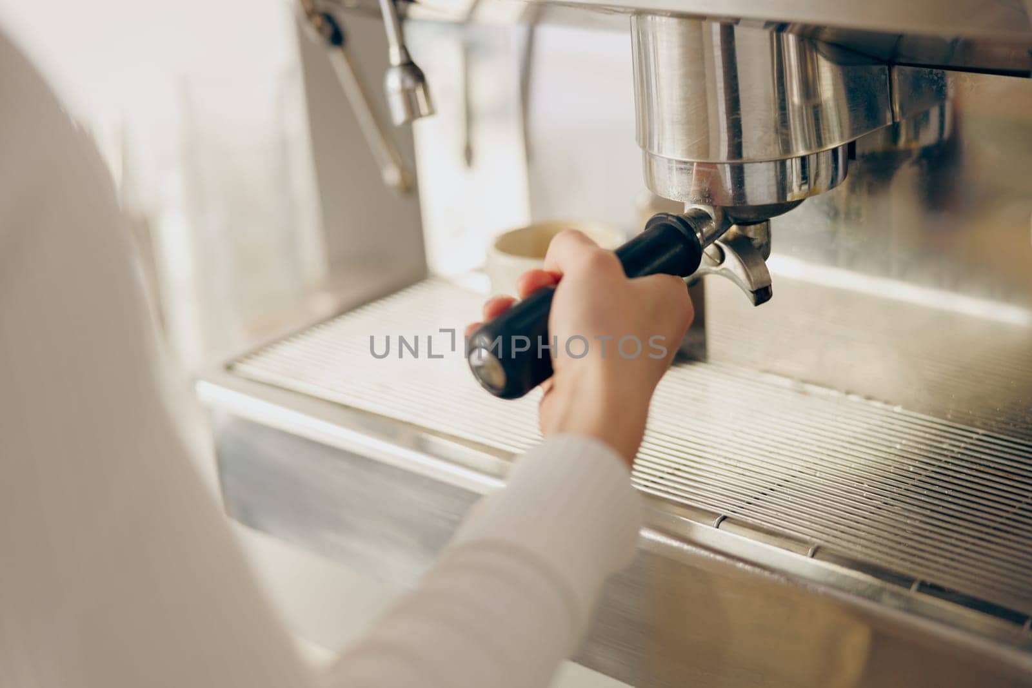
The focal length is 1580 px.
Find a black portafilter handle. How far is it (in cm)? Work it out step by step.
Position in the image: (526, 322)
Endpoints: (475, 376), (708, 218)
Apparent span = √((708 - 475)² + (376 - 218)²) = 282 px
True span ≈ 12.0 cm
Depth = focal length × true span / apparent span = 1580 × 12.0 / 282 = 67.2 cm
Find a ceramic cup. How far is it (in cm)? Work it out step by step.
Position in the image: (535, 247)
Endpoints: (484, 266), (613, 227)
Apparent span = √((613 - 484)² + (266 - 227)²) = 135 px
True span ≈ 8.5 cm
Depth = focal length × true span / apparent span = 1580 × 8.5 / 135 = 99.5 cm
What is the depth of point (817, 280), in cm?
92.9
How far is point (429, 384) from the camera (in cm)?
97.6
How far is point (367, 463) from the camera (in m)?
0.907
